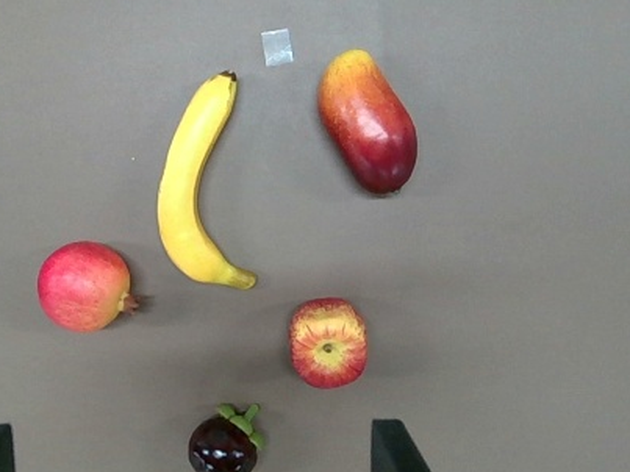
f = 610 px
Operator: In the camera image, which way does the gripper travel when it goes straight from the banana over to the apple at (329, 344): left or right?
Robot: right
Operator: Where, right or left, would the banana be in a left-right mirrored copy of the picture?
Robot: right
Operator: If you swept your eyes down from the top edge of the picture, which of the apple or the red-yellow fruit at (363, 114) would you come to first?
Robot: the red-yellow fruit
